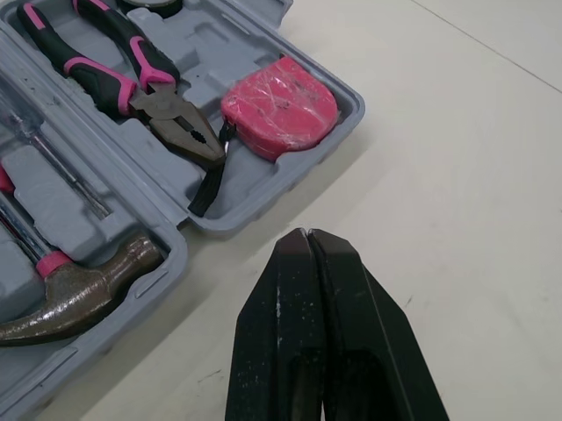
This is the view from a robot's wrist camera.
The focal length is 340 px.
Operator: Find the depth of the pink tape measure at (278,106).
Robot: 18.3 cm
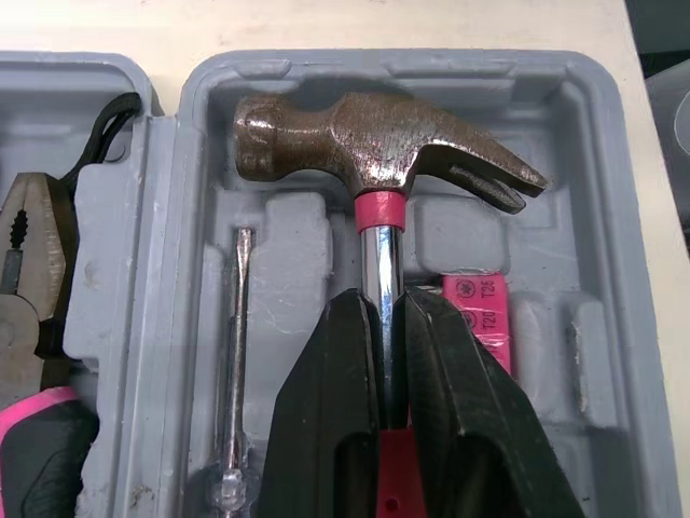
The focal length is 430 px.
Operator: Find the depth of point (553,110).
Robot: 12.2 cm
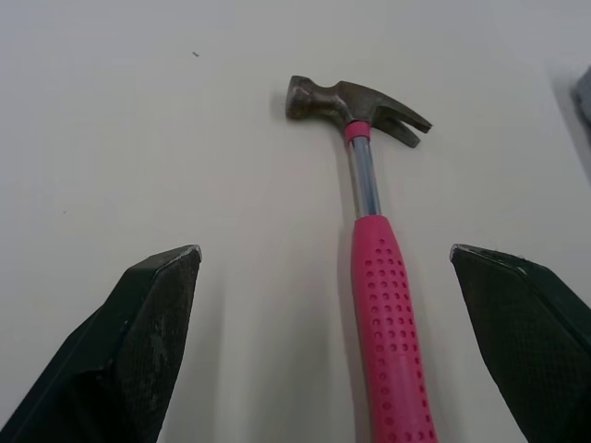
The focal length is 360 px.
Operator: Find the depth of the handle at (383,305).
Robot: 13.7 cm
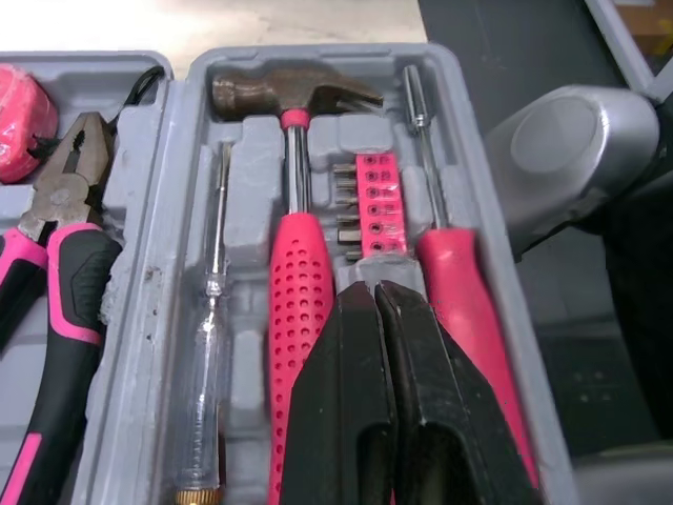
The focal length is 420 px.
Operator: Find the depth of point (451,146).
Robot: 16.6 cm
